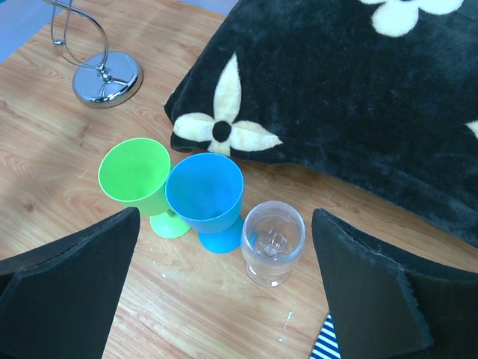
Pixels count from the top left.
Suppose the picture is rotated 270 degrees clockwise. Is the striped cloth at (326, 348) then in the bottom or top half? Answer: top
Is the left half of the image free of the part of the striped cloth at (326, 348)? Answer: yes
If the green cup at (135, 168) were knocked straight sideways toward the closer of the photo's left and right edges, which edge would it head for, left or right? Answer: left
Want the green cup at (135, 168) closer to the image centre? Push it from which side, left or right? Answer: left
